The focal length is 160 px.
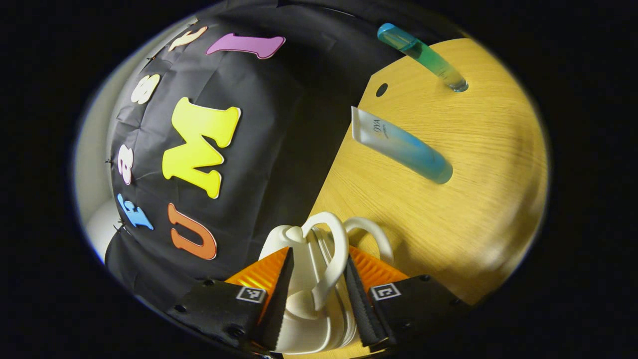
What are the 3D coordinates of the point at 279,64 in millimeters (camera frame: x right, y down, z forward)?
(-124, -429, 365)

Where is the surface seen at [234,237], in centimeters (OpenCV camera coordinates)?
(-32.1, 24.0, 50.9)

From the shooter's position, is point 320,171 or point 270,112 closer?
point 270,112

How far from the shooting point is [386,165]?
263 mm

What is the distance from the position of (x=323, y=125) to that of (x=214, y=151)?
36.1 cm

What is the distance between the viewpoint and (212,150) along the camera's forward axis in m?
0.416

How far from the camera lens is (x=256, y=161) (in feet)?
1.471

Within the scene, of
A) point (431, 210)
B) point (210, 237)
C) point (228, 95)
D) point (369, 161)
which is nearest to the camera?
point (431, 210)

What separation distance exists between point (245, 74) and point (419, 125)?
1.696 ft

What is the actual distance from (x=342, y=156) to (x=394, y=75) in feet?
1.062

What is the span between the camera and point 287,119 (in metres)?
0.429

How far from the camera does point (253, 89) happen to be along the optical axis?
38.0 centimetres

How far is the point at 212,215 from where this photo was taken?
47.6cm

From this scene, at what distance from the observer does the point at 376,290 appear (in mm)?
60

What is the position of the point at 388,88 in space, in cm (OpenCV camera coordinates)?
(18.4, -27.9, 32.0)

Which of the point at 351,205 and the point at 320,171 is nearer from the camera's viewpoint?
the point at 351,205

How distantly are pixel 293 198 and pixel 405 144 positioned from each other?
43.4cm

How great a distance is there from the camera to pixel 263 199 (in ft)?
1.590

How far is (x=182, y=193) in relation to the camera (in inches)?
17.26

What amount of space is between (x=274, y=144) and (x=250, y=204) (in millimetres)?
234

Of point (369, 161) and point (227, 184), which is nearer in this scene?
point (369, 161)

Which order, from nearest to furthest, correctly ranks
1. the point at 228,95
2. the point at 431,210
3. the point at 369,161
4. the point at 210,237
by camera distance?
1. the point at 431,210
2. the point at 369,161
3. the point at 228,95
4. the point at 210,237

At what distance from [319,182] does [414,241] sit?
0.383m
